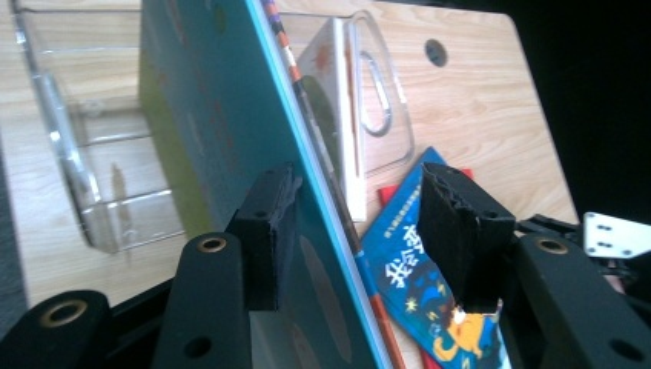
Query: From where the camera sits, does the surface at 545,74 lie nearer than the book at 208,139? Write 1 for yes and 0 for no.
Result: 0
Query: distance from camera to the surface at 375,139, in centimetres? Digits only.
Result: 31.4
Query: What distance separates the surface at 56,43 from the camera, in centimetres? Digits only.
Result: 22.6
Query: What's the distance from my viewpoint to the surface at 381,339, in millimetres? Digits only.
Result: 99
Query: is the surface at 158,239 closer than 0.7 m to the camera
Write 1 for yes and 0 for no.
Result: 1
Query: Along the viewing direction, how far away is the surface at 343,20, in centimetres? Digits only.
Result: 29.1
